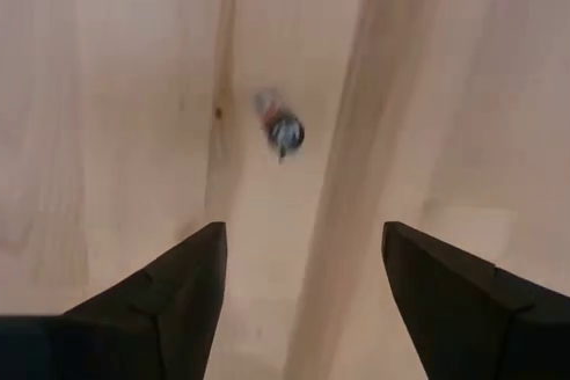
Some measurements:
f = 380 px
How long is the small battery at (282, 124)? Measure in m. A rough figure will do. Leave out the unit. -> 0.03
How far does the camera sit from the small battery at (282, 124)? Measure in m. A rough figure will do. Leave out the unit. -> 0.14
Quick one: is the small battery at (282, 124) under 0.023 m wide? -> Yes.
